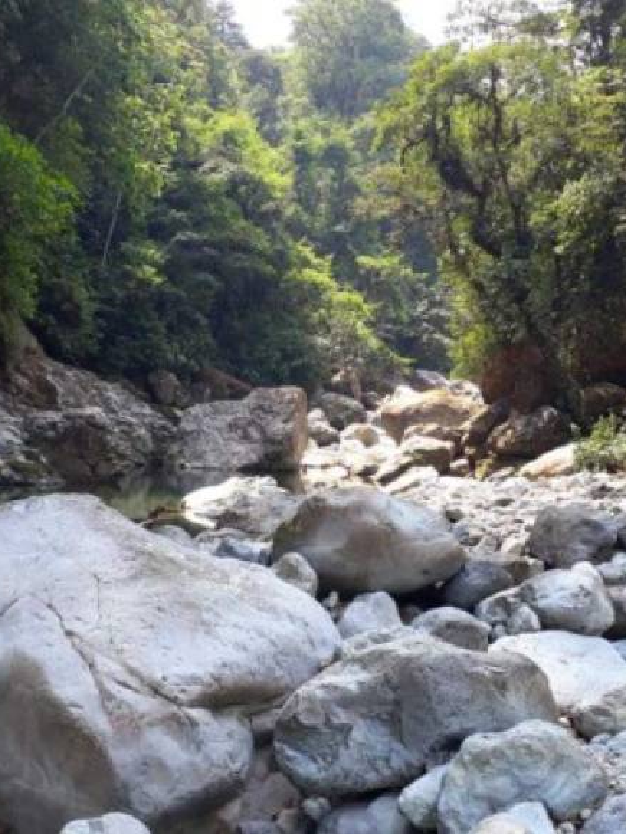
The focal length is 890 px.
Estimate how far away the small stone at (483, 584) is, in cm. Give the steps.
Endpoints: (444, 603), (506, 566)
True size ≈ 37.7 cm
Apparent size = √((506 − 444)² + (603 − 566)²) = 72 px
Depth = focal length × true size ÷ apparent size = 890 × 37.7 ÷ 72 = 466.0 cm
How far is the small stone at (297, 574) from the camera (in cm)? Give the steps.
Endpoints: (271, 564), (317, 590)
True size ≈ 26.5 cm
Apparent size = √((317 − 271)² + (590 − 564)²) = 53 px
Depth = focal length × true size ÷ apparent size = 890 × 26.5 ÷ 53 = 445.0 cm
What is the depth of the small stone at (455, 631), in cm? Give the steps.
Endpoints: (413, 618), (488, 645)
True size ≈ 34.7 cm
Apparent size = √((488 − 413)² + (645 − 618)²) = 80 px
Depth = focal length × true size ÷ apparent size = 890 × 34.7 ÷ 80 = 386.0 cm
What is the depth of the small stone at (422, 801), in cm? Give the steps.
Endpoints: (435, 766), (424, 831)
True size ≈ 17.8 cm
Apparent size = √((435 − 424)² + (831 − 766)²) = 66 px
Depth = focal length × true size ÷ apparent size = 890 × 17.8 ÷ 66 = 240.0 cm
